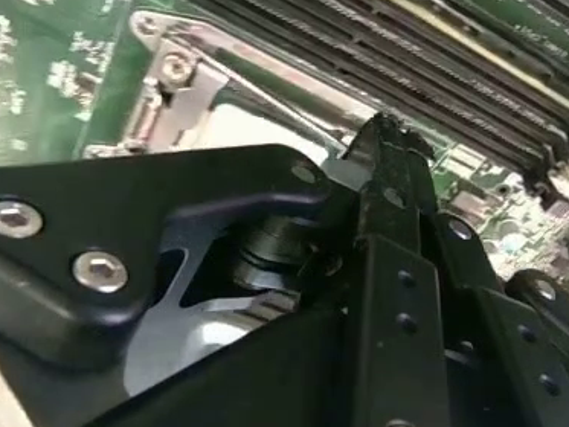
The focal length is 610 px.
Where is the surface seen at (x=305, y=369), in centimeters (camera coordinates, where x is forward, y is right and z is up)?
(7.7, 0.3, -1.9)

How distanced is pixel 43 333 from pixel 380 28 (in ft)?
0.418

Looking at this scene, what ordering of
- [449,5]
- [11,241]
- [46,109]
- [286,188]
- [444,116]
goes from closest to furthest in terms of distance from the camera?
[11,241] → [286,188] → [449,5] → [444,116] → [46,109]

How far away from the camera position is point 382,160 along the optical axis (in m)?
0.133

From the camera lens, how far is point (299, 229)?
0.107 m

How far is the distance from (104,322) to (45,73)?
149mm

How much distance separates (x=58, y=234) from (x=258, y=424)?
0.106ft

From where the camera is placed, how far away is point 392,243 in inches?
3.85

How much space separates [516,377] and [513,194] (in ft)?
0.439

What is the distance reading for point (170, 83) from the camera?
185 mm

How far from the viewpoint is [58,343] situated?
0.228 feet

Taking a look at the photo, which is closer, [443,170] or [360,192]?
[360,192]

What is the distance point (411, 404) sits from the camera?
0.224 feet

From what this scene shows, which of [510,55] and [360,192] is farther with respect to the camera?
[510,55]

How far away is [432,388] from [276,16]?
12.5cm

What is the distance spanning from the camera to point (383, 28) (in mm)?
164

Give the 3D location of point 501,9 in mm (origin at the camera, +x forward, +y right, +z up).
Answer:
(159, 59, 56)

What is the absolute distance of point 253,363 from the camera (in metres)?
0.074

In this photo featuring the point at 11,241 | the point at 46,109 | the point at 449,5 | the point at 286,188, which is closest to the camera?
the point at 11,241

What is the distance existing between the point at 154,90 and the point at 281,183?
0.096 metres

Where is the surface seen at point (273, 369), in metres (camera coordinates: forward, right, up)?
(0.075, -0.001, -0.019)

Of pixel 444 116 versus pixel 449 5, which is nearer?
pixel 449 5

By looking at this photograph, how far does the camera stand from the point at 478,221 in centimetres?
21.1
